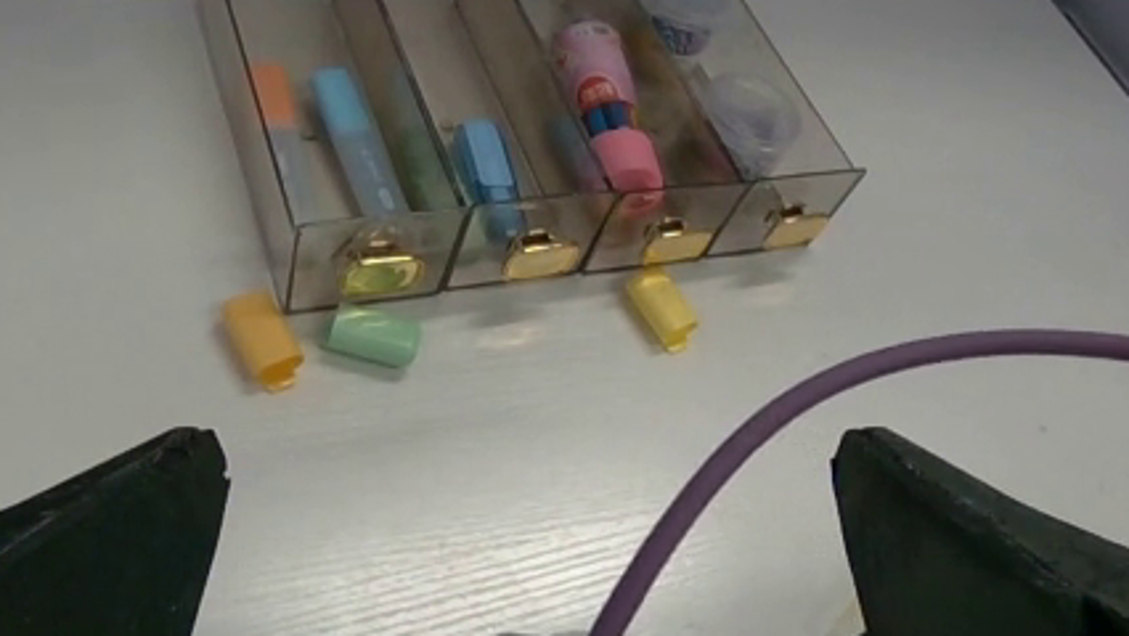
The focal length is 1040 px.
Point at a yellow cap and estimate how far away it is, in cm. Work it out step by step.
Pixel: (261, 340)
Edge pixels: (242, 297), (285, 385)
Apparent size = sqrt((285 - 242)^2 + (385 - 297)^2) = 98 px
Actual size: about 4.3 cm
Distance from the camera = focal length * actual size / apparent size = 1040 * 4.3 / 98 = 45.6 cm
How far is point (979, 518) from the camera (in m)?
0.104
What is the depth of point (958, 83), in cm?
77.3
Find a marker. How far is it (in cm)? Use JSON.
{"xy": [351, 128], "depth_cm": 52.6}
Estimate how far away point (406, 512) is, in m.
0.440
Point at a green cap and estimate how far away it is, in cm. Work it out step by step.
Pixel: (361, 332)
Edge pixels: (332, 324), (417, 347)
Apparent size = sqrt((417 - 332)^2 + (347 - 324)^2) = 88 px
Actual size: about 3.9 cm
Distance from the camera = focal length * actual size / apparent size = 1040 * 3.9 / 88 = 46.1 cm
